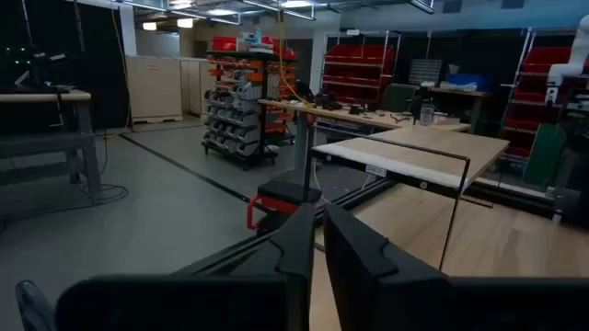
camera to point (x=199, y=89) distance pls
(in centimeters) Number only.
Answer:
520
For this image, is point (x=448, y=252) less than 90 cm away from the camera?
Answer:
Yes.
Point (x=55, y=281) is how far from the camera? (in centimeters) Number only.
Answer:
153
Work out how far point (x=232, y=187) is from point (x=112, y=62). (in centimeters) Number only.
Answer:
279
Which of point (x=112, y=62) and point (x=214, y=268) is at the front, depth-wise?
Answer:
point (x=214, y=268)
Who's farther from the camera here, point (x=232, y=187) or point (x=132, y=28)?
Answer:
point (x=132, y=28)
